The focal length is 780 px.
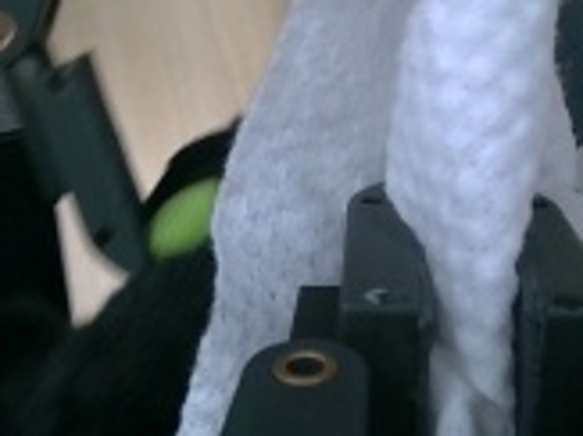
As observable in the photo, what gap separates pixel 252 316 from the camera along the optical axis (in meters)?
0.114

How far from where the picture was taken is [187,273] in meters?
0.127

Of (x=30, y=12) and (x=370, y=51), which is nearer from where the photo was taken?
(x=370, y=51)

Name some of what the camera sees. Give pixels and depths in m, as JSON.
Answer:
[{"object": "white wipe", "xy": [452, 134], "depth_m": 0.083}]

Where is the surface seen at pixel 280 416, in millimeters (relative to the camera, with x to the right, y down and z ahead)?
(-1, 16, 64)

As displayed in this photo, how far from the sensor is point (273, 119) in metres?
0.109

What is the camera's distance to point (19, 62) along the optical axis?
13.0 cm

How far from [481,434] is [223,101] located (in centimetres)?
25.3

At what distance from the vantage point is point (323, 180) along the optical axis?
11.0 centimetres

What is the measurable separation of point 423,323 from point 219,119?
249mm

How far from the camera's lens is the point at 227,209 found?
0.116 metres

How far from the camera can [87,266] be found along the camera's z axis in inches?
11.90

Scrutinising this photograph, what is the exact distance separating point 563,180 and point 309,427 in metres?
0.065

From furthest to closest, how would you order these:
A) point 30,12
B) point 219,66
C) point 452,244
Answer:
point 219,66 → point 30,12 → point 452,244

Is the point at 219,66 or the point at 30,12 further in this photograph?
the point at 219,66

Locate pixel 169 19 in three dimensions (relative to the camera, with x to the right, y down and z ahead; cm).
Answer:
(-5.2, -8.7, 34.1)

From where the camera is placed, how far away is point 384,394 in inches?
2.99

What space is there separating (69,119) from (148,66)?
208 millimetres
